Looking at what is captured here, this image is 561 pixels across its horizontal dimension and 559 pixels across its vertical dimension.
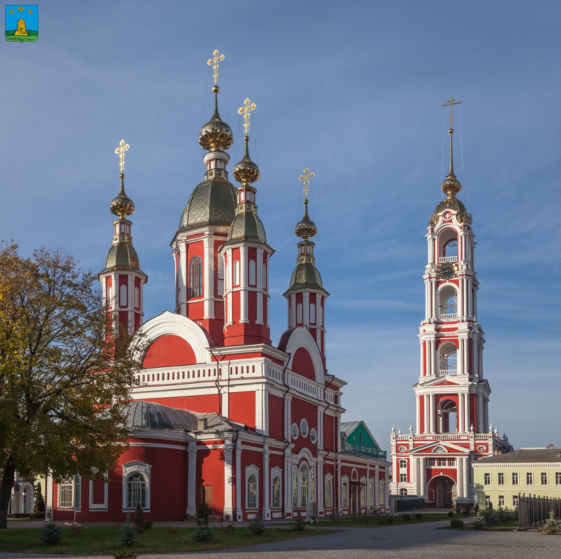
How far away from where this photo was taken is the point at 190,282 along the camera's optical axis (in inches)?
1710

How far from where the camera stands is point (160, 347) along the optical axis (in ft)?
131

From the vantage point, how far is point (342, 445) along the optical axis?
5591 centimetres

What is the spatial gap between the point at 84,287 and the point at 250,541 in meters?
10.2

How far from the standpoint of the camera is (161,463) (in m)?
33.6

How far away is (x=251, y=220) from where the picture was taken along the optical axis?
40.1 metres

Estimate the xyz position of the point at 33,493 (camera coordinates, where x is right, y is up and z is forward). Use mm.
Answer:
(-14927, -12963, 48031)

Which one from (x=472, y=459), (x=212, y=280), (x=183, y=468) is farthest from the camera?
(x=472, y=459)

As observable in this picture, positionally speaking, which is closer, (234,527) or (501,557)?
(501,557)

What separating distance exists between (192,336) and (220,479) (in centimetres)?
786

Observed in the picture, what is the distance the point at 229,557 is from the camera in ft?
59.7

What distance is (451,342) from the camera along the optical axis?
7431cm

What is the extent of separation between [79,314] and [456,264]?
2149 inches

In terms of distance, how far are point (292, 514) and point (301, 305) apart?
14.0m

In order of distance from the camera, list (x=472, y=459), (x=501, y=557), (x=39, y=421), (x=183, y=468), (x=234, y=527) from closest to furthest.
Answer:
1. (x=501, y=557)
2. (x=39, y=421)
3. (x=234, y=527)
4. (x=183, y=468)
5. (x=472, y=459)

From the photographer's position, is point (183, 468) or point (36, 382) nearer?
point (36, 382)

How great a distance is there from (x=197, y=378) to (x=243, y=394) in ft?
8.40

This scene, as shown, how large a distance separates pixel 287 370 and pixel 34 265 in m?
17.7

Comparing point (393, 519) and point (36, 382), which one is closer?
point (36, 382)

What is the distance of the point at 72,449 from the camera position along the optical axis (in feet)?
82.0

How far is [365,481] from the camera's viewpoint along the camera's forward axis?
52.3 m

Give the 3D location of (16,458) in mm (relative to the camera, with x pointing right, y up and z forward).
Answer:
(-7981, -5398, 23984)

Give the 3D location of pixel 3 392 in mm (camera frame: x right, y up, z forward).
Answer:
(-8513, -3478, 24422)
